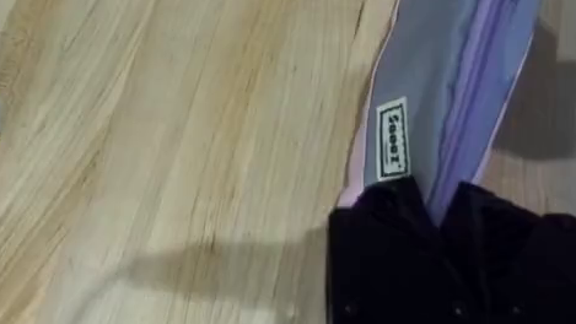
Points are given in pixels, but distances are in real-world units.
- pixel (355, 12)–pixel (114, 107) distance: 17 cm
- pixel (416, 274) depth estimate: 11 cm
- est. distance pixel (361, 59) to pixel (205, 241): 15 cm
- pixel (114, 107) depth (from camera): 29 cm
- depth of pixel (89, 16): 31 cm
- pixel (39, 113) camera distance: 29 cm
- dist pixel (416, 274) to pixel (89, 16): 28 cm
- distance camera to pixel (355, 12): 30 cm
